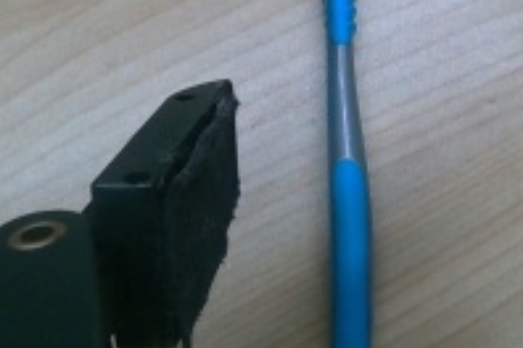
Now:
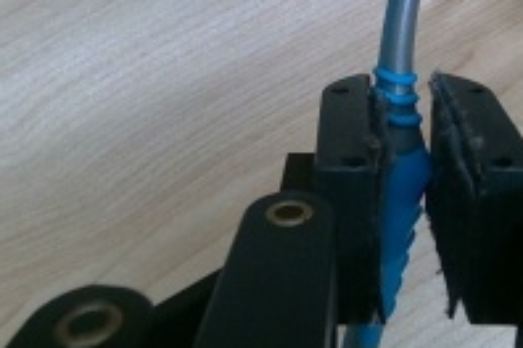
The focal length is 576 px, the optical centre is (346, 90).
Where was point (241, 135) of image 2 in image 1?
out of view
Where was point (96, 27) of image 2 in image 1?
out of view
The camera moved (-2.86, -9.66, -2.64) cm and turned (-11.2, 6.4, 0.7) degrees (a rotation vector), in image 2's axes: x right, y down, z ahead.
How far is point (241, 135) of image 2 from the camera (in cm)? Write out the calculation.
Same point in image 1: out of view, so can't triangulate
Estimated depth ≈ 17.9 cm
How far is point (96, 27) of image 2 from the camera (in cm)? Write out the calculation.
Same point in image 1: out of view, so can't triangulate
Estimated depth ≈ 18.1 cm
